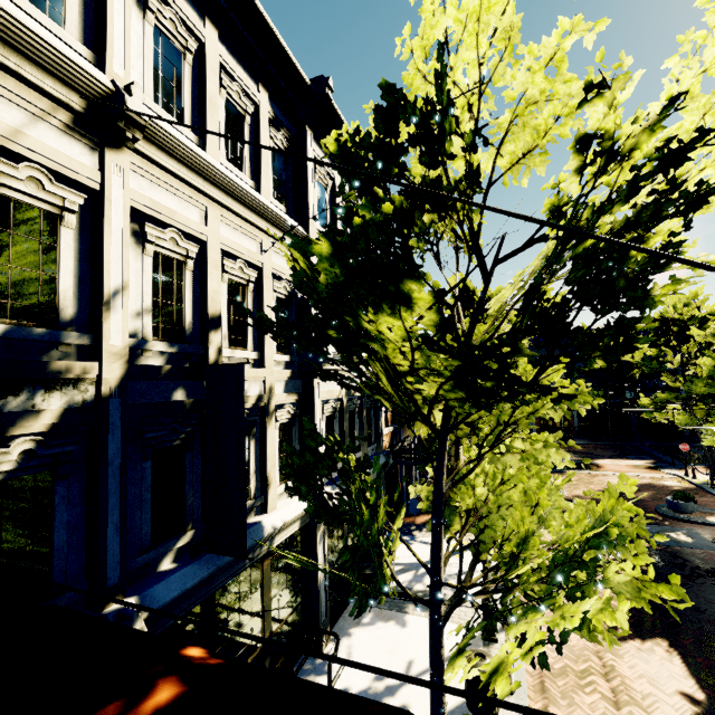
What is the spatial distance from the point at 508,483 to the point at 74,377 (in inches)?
282

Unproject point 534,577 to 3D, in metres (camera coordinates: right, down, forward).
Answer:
(1.99, 2.47, 4.02)

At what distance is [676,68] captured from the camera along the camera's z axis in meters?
3.81

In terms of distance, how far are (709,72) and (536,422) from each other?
131 feet

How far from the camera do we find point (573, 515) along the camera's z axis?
4.20 m

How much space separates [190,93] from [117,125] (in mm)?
2389

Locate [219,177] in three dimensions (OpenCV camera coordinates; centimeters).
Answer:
(-248, -325, 643)

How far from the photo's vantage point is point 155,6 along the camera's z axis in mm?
5691

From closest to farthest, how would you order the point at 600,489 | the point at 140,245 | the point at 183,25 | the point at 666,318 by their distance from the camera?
the point at 140,245 → the point at 183,25 → the point at 600,489 → the point at 666,318

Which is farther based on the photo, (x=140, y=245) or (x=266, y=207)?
(x=266, y=207)

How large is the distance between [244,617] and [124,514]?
373 cm

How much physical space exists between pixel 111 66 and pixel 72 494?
18.4 ft

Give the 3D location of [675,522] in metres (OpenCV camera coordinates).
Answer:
(13.76, 7.13, 15.48)

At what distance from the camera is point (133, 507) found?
4945 millimetres

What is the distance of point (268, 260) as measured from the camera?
26.2ft

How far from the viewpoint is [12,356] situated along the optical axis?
150 inches

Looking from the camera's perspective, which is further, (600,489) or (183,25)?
(600,489)

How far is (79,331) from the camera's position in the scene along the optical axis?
4453 mm

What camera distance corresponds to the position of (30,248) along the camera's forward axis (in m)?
4.03

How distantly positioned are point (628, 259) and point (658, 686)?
29.3ft

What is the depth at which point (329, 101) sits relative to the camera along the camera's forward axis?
9.59m

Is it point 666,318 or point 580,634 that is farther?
point 666,318

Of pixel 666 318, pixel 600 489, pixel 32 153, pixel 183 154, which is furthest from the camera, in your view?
pixel 666 318
